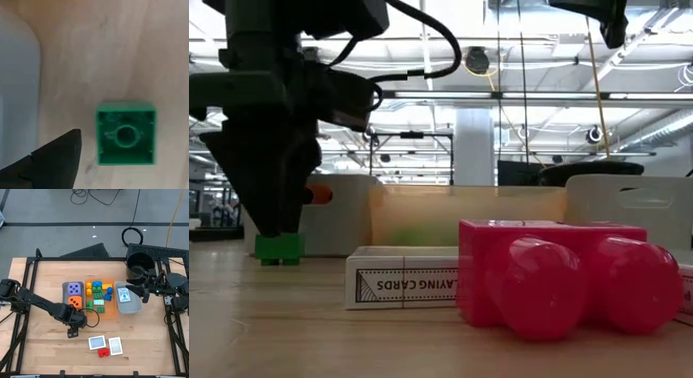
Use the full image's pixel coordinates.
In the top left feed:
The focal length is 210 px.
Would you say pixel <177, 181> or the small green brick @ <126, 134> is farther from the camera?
Pixel <177, 181>
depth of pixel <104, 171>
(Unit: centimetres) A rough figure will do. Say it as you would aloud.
Fourteen centimetres
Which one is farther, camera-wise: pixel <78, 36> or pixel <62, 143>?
Pixel <78, 36>
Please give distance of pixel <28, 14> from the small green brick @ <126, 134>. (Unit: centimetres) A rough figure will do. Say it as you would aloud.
Nine centimetres
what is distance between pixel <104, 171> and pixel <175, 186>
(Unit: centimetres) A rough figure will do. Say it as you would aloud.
Five centimetres
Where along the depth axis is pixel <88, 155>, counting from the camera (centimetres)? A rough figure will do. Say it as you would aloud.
Fourteen centimetres
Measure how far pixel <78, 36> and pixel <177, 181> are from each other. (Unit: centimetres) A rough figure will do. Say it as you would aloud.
Eleven centimetres
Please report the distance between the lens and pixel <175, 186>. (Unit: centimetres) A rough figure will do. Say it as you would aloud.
Thirteen centimetres
